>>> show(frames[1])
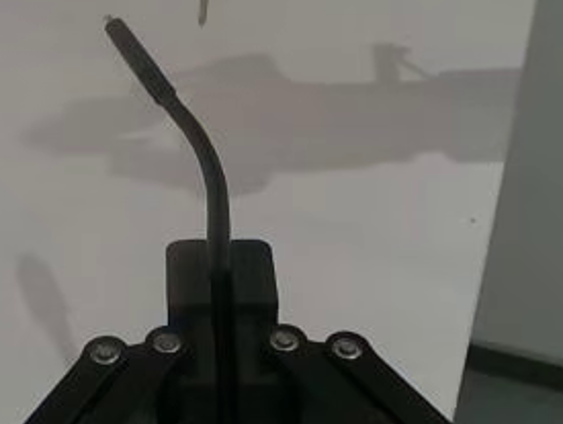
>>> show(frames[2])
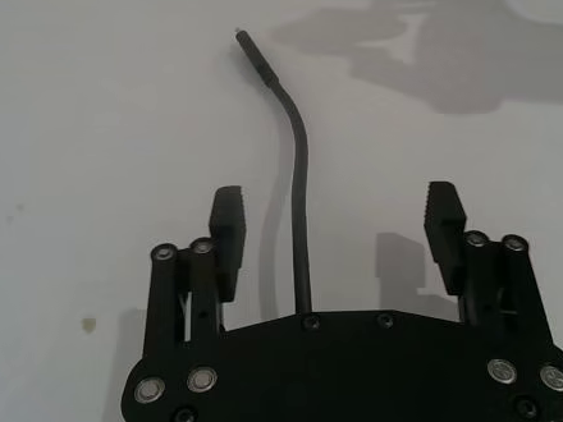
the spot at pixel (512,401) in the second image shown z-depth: 10.1 centimeters
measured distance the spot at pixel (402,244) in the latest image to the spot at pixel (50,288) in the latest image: 13.0 centimeters
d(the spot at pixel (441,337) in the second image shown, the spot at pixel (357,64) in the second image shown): 15.8 centimeters
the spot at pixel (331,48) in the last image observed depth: 24.6 centimeters
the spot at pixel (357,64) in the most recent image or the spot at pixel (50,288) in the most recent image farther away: The spot at pixel (357,64) in the most recent image
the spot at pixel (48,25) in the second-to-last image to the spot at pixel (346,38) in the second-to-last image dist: 16.5 centimeters
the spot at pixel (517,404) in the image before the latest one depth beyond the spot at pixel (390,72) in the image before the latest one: 71.8 centimeters
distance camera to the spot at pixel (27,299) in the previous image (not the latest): 30.0 centimeters
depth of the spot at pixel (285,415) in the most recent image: 10.5 centimeters
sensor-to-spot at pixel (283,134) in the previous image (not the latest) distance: 36.2 centimeters
